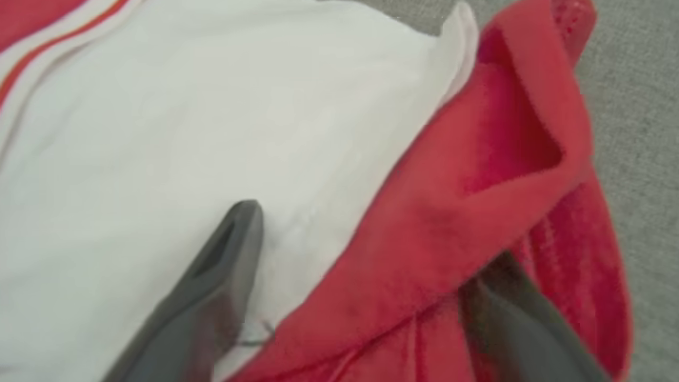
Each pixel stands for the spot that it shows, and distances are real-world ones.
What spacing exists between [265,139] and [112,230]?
0.039 meters

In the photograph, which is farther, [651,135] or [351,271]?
[651,135]

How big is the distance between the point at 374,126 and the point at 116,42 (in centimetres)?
7.5

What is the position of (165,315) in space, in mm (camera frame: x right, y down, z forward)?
(-28, 20, 76)

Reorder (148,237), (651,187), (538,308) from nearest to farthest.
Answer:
1. (538,308)
2. (148,237)
3. (651,187)

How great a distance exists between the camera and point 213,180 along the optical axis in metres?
0.109

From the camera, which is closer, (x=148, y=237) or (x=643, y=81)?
(x=148, y=237)

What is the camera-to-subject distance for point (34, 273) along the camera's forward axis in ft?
0.309

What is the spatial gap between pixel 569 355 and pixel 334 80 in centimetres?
8.2

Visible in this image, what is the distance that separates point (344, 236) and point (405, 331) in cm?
2.3

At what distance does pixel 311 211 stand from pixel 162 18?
76 millimetres

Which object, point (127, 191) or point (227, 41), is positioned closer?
point (127, 191)

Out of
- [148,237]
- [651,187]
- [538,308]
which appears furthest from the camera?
[651,187]

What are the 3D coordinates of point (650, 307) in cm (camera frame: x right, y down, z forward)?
(7.1, 2.7, 10.8)

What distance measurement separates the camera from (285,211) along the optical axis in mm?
106

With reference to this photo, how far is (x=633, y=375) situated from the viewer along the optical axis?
0.334ft

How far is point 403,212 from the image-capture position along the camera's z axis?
0.091m

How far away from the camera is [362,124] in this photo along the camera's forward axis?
0.115 metres

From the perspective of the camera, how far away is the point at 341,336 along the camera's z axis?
86mm

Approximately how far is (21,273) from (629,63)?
0.559ft

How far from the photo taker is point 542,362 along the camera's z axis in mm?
71

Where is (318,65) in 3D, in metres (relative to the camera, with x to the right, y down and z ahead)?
(-0.006, -0.033, 0.124)

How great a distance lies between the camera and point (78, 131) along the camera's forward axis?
11.2 centimetres
